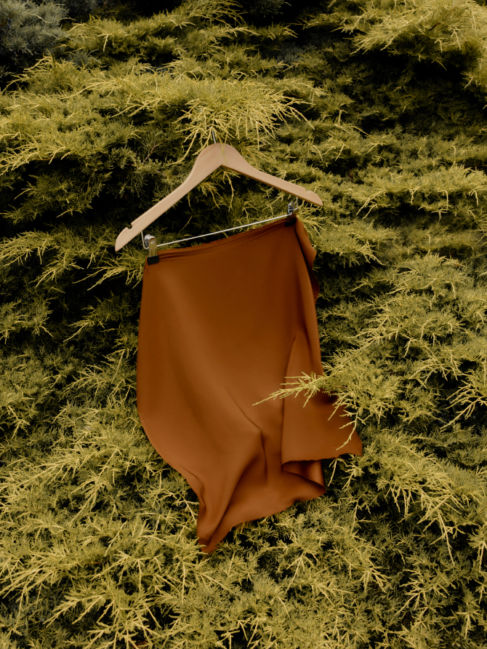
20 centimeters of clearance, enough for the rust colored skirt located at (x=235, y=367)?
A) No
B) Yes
A) No
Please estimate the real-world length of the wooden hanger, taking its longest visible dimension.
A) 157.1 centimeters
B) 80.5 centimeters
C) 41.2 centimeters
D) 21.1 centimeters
C) 41.2 centimeters
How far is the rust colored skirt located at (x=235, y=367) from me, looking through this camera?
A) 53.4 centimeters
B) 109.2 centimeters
B) 109.2 centimeters
